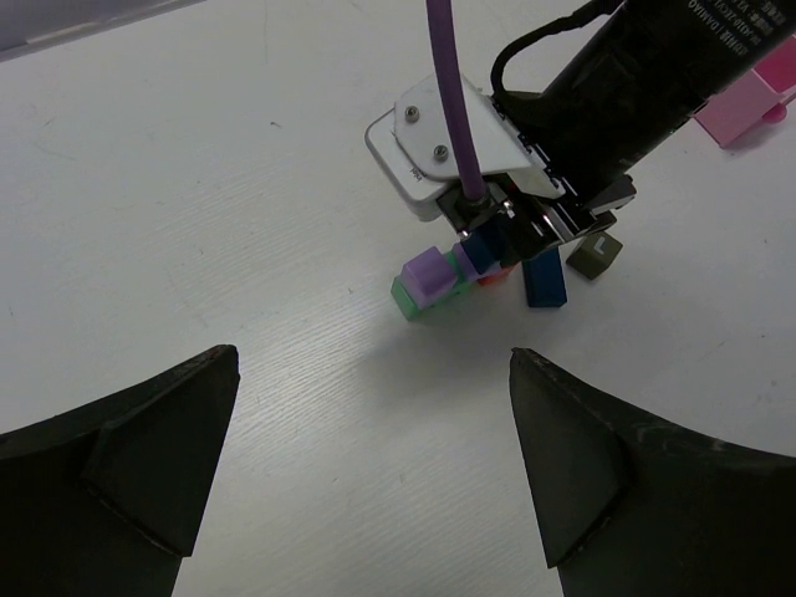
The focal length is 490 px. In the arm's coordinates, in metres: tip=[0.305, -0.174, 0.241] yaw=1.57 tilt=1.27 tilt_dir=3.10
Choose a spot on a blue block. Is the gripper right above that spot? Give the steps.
Blue block: at (542, 273)
Going straight down, the gripper lands at: (342, 440)
Gap right in the picture ≈ 0.162 m
Gap up in the picture ≈ 0.137 m
Picture right, in the arm's axes = (cos(yaw), sin(yaw)) = (cos(1.57), sin(1.57)) = (0.001, 1.000)
Picture up, in the arm's axes = (-sin(yaw), cos(yaw)) = (-1.000, 0.001)
Move = gap right × picture right + gap up × picture up = 0.162 × (0.001, 1.000) + 0.137 × (-1.000, 0.001) = (-0.137, 0.162) m
Target = tip + move = (0.305, -0.174) + (-0.137, 0.162) = (0.168, -0.012) m
Length of the move = √((-0.137)² + 0.162²) = 0.212 m
Lined up (within 0.02 m)? 0.212 ≥ 0.02, so no
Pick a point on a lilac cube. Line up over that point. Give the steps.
Lilac cube: at (429, 276)
Going straight down, the gripper lands at: (342, 440)
Gap right in the picture ≈ 0.056 m
Gap up in the picture ≈ 0.107 m
Picture right, in the arm's axes = (cos(yaw), sin(yaw)) = (cos(1.57), sin(1.57)) = (0.001, 1.000)
Picture up, in the arm's axes = (-sin(yaw), cos(yaw)) = (-1.000, 0.001)
Move = gap right × picture right + gap up × picture up = 0.056 × (0.001, 1.000) + 0.107 × (-1.000, 0.001) = (-0.107, 0.056) m
Target = tip + move = (0.305, -0.174) + (-0.107, 0.056) = (0.198, -0.118) m
Length of the move = √((-0.107)² + 0.056²) = 0.121 m
Lined up before the move (within 0.02 m)? 0.121 ≥ 0.02, so no
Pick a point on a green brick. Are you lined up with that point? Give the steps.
Green brick: at (598, 249)
Going straight down, the gripper lands at: (342, 440)
Gap right in the picture ≈ 0.206 m
Gap up in the picture ≈ 0.154 m
Picture right, in the arm's axes = (cos(yaw), sin(yaw)) = (cos(1.57), sin(1.57)) = (0.001, 1.000)
Picture up, in the arm's axes = (-sin(yaw), cos(yaw)) = (-1.000, 0.001)
Move = gap right × picture right + gap up × picture up = 0.206 × (0.001, 1.000) + 0.154 × (-1.000, 0.001) = (-0.154, 0.206) m
Target = tip + move = (0.305, -0.174) + (-0.154, 0.206) = (0.151, 0.032) m
Length of the move = √((-0.154)² + 0.206²) = 0.257 m
Lined up (within 0.02 m)? 0.257 ≥ 0.02, so no
